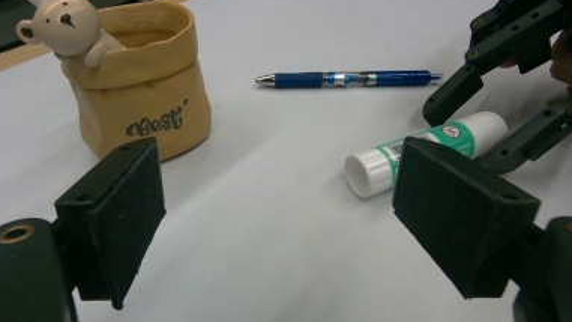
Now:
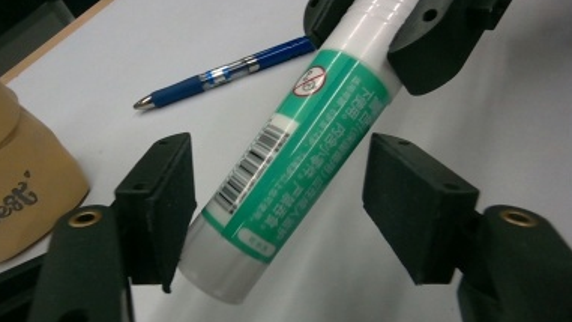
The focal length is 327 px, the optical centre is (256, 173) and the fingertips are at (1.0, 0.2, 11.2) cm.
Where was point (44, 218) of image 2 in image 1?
[176, 144]
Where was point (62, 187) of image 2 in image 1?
[196, 124]
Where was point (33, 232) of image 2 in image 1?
[166, 151]
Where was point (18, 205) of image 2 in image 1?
[168, 125]
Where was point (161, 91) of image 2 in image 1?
[285, 75]
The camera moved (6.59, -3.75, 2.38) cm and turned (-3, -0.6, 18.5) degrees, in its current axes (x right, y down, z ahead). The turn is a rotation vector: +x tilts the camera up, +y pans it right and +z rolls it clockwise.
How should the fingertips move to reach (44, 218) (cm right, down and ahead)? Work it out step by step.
Match in image 1: (176, 144)
Lens distortion: small
With the camera's turn undone = (176, 144) rotated by (3, 0.6, -18.5) degrees = (171, 153)
Parallax in x = 171 - 44 = 127 px
Pixels from centre = 171 - 256 = -85 px
Depth = (focal length · move right - pixels from centre · move ahead) / parallax = (327 · 6.59 - (-85) · 2.38) / 127 = (2154.93 - (-202.3)) / 127 = 2357.23 / 127 = 18.6 cm
Right of the camera = (x - centre x) · depth / focal length = (44 - 256) · 18.6 / 327 = -12.1 cm
Down from the camera = (y - centre y) · depth / focal length = (218 - 173) · 18.6 / 327 = 2.6 cm
Offset = (right, down, depth) - fingertips = (-12.1, 2.6, 18.6) - (1.0, 0.2, 11.2) = (-13.1, 2.4, 7.4) cm
If I closed now, would that point be between the fingertips? no
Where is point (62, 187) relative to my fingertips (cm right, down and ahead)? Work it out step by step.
Match in image 1: (196, 124)
Lens distortion: small
With the camera's turn undone = (196, 124) rotated by (3, 0.6, -18.5) degrees = (184, 128)
Parallax in x = 184 - 62 = 122 px
Pixels from centre = 184 - 256 = -72 px
Depth = (focal length · move right - pixels from centre · move ahead) / parallax = (327 · 6.59 - (-72) · 2.38) / 122 = (2154.93 - (-171.36)) / 122 = 2326.29 / 122 = 19.1 cm
Right of the camera = (x - centre x) · depth / focal length = (62 - 256) · 19.1 / 327 = -11.3 cm
Down from the camera = (y - centre y) · depth / focal length = (187 - 173) · 19.1 / 327 = 0.8 cm
Offset = (right, down, depth) - fingertips = (-11.3, 0.8, 19.1) - (1.0, 0.2, 11.2) = (-12.3, 0.6, 7.9) cm
If I closed now, would that point be between the fingertips? no
